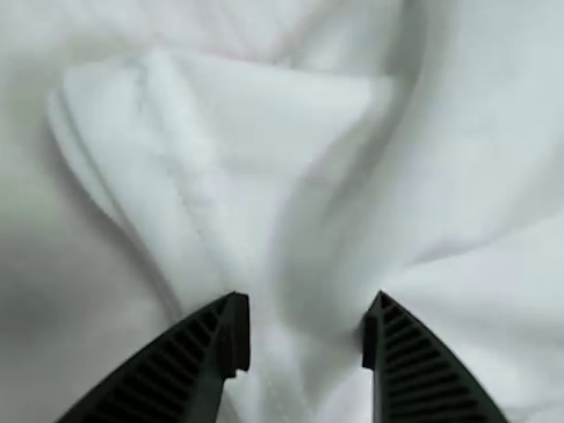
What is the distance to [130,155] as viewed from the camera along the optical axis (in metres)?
0.12

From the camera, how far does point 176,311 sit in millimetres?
134

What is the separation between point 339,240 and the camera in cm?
13.5

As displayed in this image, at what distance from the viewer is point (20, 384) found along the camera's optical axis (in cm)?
13.5

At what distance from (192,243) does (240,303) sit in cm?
1.9

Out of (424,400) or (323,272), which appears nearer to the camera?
(424,400)

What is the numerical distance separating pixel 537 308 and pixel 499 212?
1.37 inches

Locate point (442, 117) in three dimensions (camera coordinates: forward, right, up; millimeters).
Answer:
(128, 38, 22)

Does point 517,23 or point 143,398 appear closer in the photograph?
point 143,398

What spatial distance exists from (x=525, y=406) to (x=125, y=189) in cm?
14.2

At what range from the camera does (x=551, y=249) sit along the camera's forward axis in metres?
0.15

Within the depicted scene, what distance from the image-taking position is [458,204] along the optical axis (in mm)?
135

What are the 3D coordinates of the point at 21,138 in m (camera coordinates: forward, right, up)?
(0.119, -0.059, 0.017)

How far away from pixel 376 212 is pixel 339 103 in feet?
0.09

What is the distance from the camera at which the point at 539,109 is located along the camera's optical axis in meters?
0.13

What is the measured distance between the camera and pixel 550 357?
0.544 ft

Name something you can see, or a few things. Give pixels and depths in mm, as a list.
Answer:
- white shirt (252, 154): 127 mm
